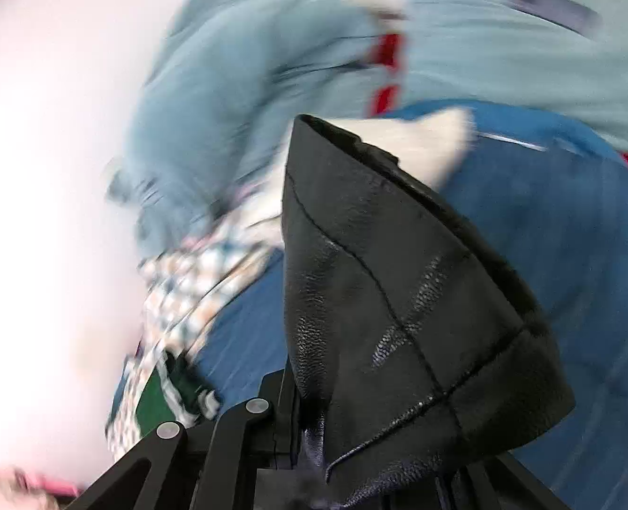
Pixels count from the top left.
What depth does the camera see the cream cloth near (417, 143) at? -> Depth: 388 mm.
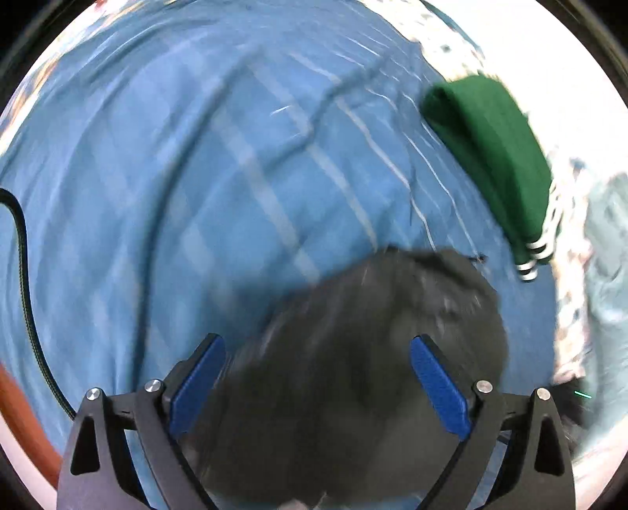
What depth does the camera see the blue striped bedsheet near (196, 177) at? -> Depth: 179 mm.
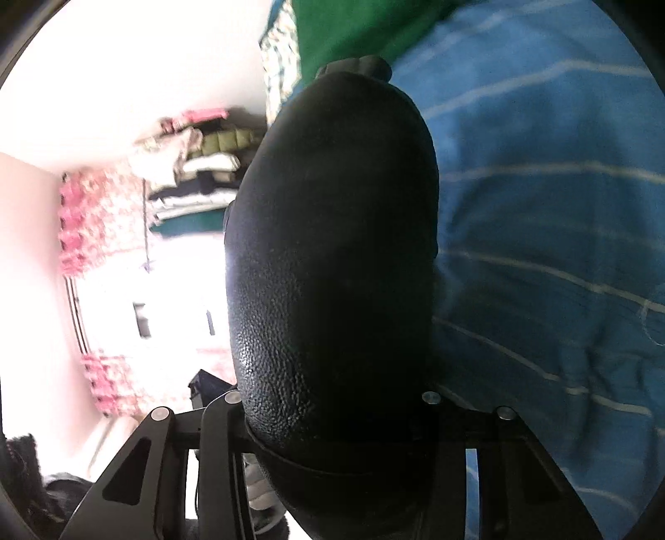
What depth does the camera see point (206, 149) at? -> Depth: 1474 mm.
